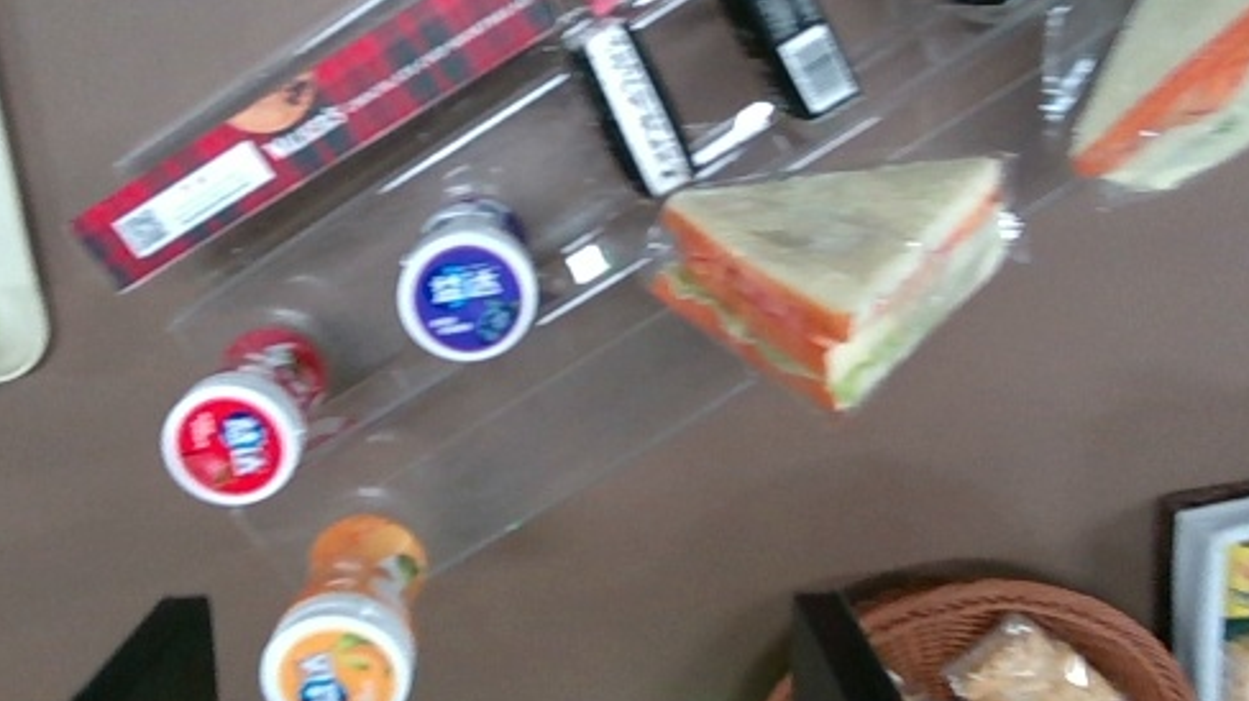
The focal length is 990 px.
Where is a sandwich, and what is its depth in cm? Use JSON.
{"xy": [822, 275], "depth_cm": 33.0}
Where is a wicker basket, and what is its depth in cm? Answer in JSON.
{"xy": [925, 628], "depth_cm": 60.8}
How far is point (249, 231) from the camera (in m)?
0.547
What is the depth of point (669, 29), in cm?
54.0
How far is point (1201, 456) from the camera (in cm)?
62.1
